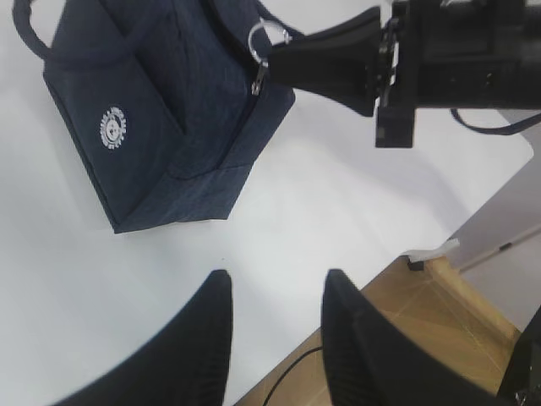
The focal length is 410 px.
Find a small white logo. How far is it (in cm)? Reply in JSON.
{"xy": [113, 122], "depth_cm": 32.3}
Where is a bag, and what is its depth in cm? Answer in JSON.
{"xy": [149, 78], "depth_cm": 28.4}
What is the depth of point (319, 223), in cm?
48.6
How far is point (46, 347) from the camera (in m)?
0.318
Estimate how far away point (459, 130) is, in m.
0.712
